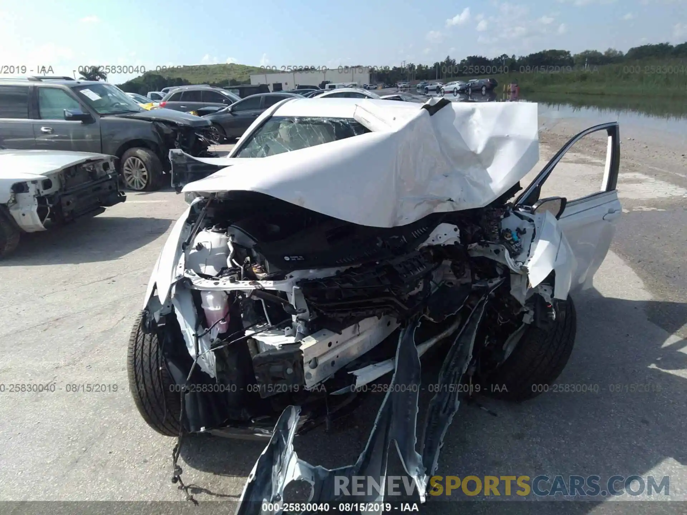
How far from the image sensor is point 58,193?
5.95 m

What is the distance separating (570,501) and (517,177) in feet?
5.86

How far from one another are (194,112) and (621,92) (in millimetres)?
30207

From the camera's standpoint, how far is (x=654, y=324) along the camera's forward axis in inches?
154

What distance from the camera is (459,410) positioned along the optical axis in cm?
297

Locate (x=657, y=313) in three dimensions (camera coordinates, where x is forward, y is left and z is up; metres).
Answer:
(4.11, -2.71, -0.49)

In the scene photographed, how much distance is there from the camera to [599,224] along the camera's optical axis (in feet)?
12.3

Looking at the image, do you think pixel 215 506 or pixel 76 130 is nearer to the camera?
pixel 215 506

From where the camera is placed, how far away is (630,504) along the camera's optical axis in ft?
7.49

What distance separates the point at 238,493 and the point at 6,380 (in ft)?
7.10

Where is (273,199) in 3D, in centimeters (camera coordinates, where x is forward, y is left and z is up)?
(259, 38, 32)

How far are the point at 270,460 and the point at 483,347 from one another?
5.30 feet

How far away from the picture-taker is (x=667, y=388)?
3105 millimetres

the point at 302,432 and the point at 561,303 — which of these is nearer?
the point at 302,432

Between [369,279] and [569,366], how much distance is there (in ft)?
6.33

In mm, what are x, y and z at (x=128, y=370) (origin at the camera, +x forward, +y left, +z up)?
(2578, 1169, -615)

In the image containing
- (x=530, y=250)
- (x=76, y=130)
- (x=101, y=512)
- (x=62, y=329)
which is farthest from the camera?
(x=76, y=130)

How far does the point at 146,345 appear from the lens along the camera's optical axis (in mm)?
2568

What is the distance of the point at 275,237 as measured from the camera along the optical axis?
2607 millimetres

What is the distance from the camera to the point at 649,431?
2.73 m

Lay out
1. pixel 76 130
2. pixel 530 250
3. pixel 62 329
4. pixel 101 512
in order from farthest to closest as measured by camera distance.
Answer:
pixel 76 130 > pixel 62 329 > pixel 530 250 > pixel 101 512

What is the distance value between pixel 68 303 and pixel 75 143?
19.2 feet

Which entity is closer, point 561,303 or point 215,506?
point 215,506
